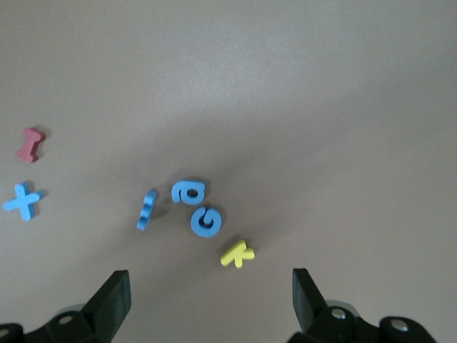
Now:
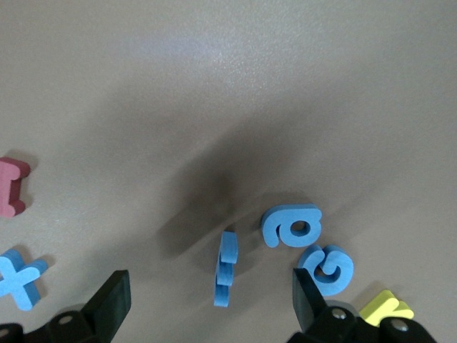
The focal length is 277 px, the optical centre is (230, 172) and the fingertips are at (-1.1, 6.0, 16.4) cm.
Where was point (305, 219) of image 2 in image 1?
[195, 188]
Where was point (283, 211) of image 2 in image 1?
[184, 182]
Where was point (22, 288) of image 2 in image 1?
[26, 206]
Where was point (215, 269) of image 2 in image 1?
[141, 208]
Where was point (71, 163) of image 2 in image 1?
[70, 138]
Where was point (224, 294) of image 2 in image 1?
[143, 221]
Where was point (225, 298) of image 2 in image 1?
[143, 224]
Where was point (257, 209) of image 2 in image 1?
[171, 180]
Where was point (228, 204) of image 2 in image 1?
[155, 175]
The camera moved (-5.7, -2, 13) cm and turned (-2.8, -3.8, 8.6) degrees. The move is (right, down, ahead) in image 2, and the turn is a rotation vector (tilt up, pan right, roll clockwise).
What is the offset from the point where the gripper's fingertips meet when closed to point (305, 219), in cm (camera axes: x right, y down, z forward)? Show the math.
Match in image 1: (195, 188)
Lens distortion: small
Corrected for the turn = (195, 188) rotated by (2.8, 3.8, -8.6) degrees = (215, 178)
Parallax in x = 215 - 305 = -90 px
Pixels from centre = 215 - 230 = -15 px
Depth = (focal length * move right - pixels from centre * move ahead) / parallax = (277 * (-5.7) - (-15) * 13) / (-90) = (-1578.9 - (-195)) / (-90) = -1383.9 / (-90) = 15.4 cm
Right of the camera = (x - centre x) * depth / focal length = (305 - 230) * 15.4 / 277 = 4.2 cm
Down from the camera = (y - centre y) * depth / focal length = (219 - 172) * 15.4 / 277 = 2.6 cm
From the fingertips = (right, down, depth) - fingertips = (4.2, 2.6, 15.4) - (-1.1, 6.0, 16.4) = (5.3, -3.4, -1.0) cm
Between the fingers? no
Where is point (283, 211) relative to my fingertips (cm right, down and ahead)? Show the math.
Match in image 1: (184, 182)
Lens distortion: small
Corrected for the turn = (184, 182) rotated by (2.8, 3.8, -8.6) degrees = (204, 174)
Parallax in x = 204 - 283 = -79 px
Pixels from centre = 204 - 230 = -26 px
Depth = (focal length * move right - pixels from centre * move ahead) / parallax = (277 * (-5.7) - (-26) * 13) / (-79) = (-1578.9 - (-338)) / (-79) = -1240.9 / (-79) = 15.7 cm
Right of the camera = (x - centre x) * depth / focal length = (283 - 230) * 15.7 / 277 = 3.0 cm
Down from the camera = (y - centre y) * depth / focal length = (211 - 172) * 15.7 / 277 = 2.2 cm
From the fingertips = (right, down, depth) - fingertips = (3.0, 2.2, 15.7) - (-1.1, 6.0, 16.4) = (4.1, -3.8, -0.7) cm
Between the fingers? no
